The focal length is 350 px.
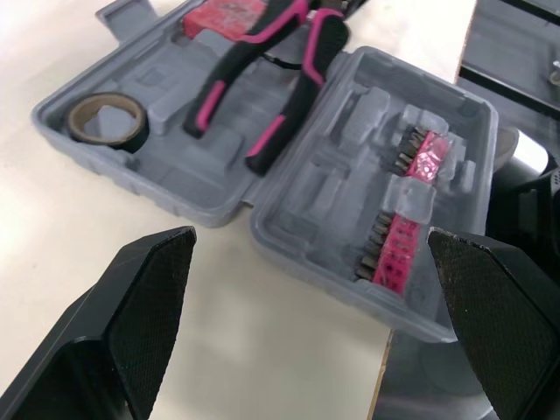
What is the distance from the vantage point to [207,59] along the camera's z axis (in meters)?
0.244

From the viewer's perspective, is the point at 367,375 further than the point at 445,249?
Yes

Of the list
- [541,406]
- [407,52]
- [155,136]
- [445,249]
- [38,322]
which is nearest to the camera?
[541,406]

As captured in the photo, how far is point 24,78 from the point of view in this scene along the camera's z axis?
0.703 feet

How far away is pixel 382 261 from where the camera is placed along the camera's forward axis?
179 mm

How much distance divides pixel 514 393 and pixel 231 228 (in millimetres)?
143

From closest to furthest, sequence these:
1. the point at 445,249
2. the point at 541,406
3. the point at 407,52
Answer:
the point at 541,406 < the point at 445,249 < the point at 407,52

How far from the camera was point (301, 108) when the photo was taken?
0.589 feet

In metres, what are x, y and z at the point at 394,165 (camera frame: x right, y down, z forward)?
(0.075, -0.029, 0.227)

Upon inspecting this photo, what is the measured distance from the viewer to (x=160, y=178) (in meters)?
0.190

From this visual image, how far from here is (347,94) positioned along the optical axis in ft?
0.806

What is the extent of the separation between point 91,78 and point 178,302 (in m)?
0.179

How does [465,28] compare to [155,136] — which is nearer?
[155,136]

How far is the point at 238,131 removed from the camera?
220 millimetres

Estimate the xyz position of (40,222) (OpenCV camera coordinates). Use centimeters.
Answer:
(-11.8, 0.6, 16.8)

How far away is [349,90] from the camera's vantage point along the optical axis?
0.818ft

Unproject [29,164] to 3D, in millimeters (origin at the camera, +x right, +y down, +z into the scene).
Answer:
(-135, -25, 183)

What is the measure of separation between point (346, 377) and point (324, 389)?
0.042ft

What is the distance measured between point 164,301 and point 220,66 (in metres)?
0.142

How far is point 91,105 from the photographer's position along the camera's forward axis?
20.0 centimetres

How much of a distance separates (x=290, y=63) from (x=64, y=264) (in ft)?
0.637

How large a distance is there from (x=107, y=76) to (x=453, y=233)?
0.214 metres

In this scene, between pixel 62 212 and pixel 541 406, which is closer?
pixel 541 406
